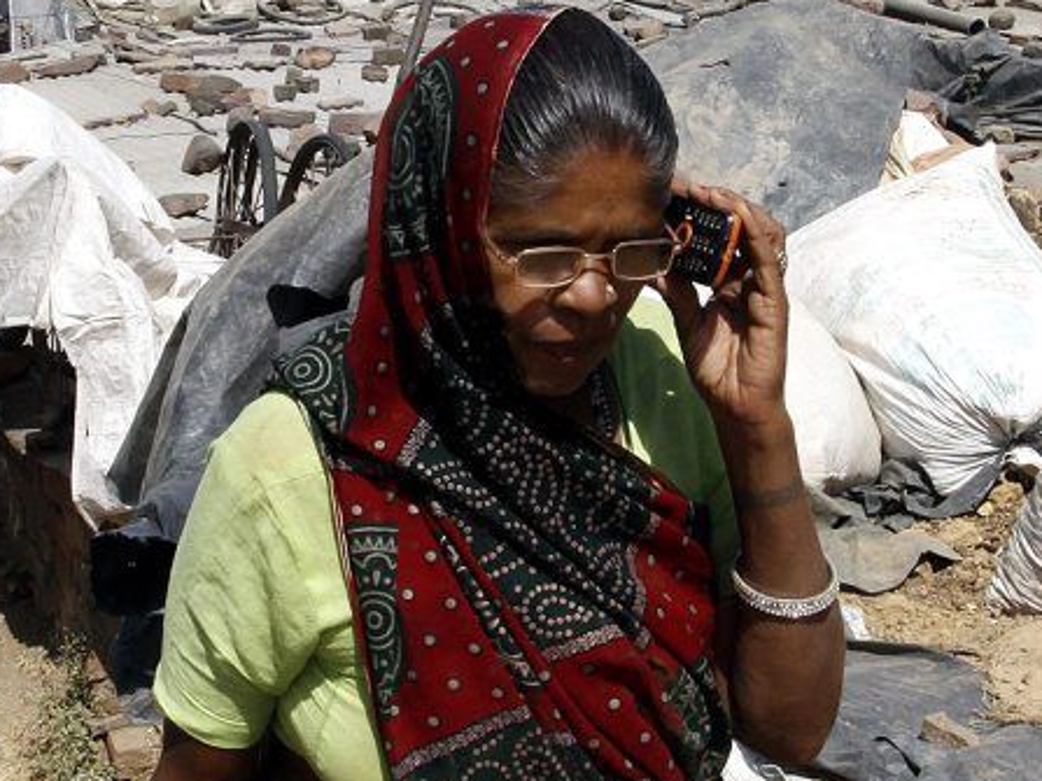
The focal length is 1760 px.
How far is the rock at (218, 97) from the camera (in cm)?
835.2
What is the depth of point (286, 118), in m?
7.65
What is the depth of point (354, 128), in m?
7.25
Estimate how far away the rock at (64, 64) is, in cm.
912.5
